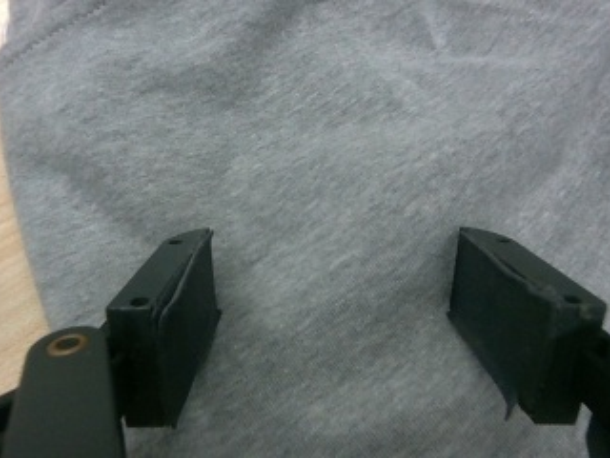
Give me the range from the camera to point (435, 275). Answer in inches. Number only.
3.8
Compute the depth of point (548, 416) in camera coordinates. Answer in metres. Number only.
0.070
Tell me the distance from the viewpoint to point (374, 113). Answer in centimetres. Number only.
12.7
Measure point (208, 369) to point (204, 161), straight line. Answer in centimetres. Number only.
5.6
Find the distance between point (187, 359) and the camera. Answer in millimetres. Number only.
76
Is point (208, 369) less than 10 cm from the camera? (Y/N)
Y.
